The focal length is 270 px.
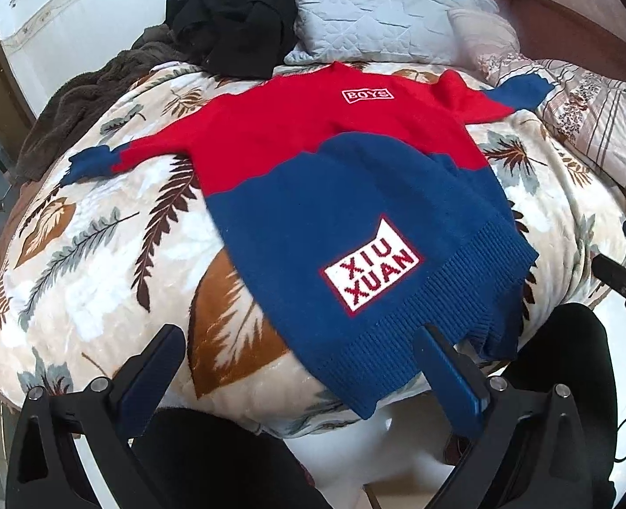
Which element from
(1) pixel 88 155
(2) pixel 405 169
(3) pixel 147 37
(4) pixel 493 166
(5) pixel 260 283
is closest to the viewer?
(5) pixel 260 283

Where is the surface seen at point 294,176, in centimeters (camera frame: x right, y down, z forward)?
(-1.8, -7.8, 26.5)

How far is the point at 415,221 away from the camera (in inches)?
8.74

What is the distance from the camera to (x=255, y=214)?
0.806 feet

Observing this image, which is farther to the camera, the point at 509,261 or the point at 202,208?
the point at 202,208

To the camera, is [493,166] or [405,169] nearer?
[405,169]

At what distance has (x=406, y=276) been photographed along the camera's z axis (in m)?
0.204

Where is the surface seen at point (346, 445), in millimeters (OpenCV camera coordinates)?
(92, 492, 566)

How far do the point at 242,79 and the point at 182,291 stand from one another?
0.516 metres

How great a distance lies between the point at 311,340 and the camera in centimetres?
19.1

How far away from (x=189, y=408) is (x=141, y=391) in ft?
0.523

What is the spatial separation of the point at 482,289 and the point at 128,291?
1.029 ft

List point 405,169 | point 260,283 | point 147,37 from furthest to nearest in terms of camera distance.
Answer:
point 147,37, point 405,169, point 260,283

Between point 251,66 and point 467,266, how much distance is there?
55.7cm

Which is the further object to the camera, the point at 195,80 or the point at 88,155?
the point at 195,80

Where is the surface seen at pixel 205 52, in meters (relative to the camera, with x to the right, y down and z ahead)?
(-0.254, -0.488, 0.479)

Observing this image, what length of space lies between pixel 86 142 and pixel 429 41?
2.837ft

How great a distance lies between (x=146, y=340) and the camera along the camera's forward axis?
19.1 cm

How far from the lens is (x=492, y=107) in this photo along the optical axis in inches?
14.32

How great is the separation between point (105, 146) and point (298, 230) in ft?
1.365

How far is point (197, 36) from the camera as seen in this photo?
0.461m

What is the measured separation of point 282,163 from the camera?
0.277 meters

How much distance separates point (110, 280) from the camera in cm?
21.9
